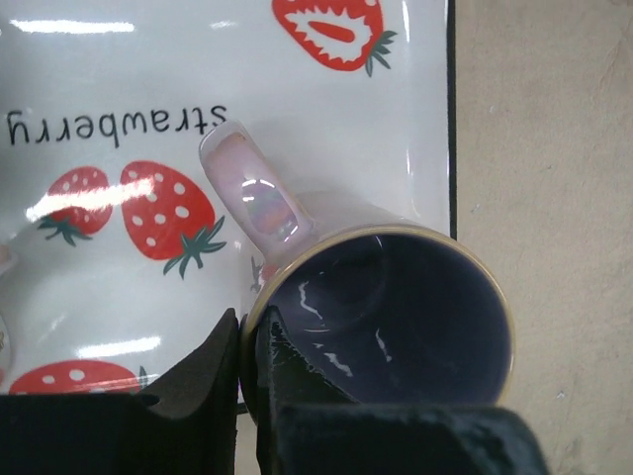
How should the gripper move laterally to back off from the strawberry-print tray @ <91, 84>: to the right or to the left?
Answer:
right
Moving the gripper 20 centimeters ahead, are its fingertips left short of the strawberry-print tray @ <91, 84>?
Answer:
no
